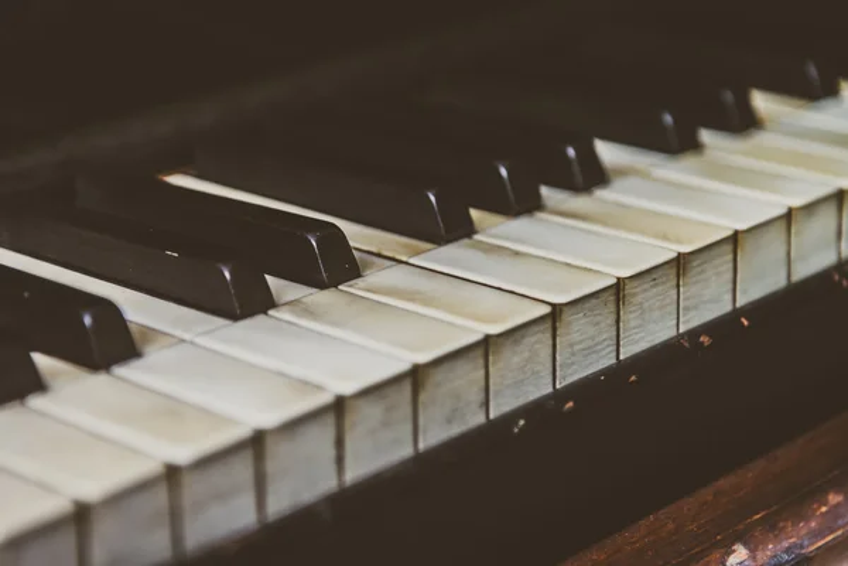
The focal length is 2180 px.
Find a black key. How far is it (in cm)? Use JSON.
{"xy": [461, 153], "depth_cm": 61.5}
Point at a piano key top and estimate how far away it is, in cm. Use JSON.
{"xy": [226, 228], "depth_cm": 55.9}
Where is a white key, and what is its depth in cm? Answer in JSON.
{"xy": [351, 228], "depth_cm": 58.3}
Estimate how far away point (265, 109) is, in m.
0.644
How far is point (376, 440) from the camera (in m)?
0.491
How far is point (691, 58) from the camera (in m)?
0.735
